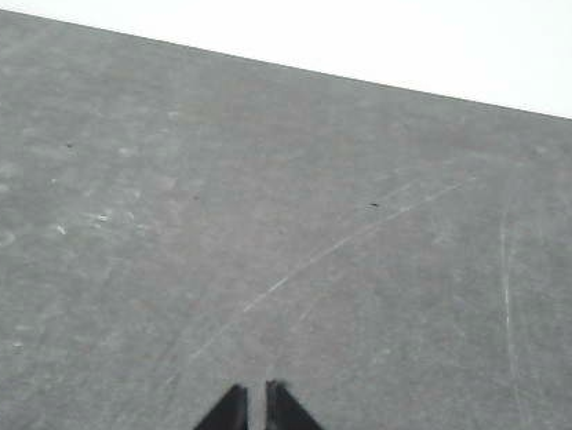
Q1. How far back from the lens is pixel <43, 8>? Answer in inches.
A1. Its depth is about 27.1 inches.

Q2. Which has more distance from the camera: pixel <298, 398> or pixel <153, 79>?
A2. Pixel <153, 79>, by depth.

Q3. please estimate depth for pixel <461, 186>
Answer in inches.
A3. 20.4 inches, roughly.

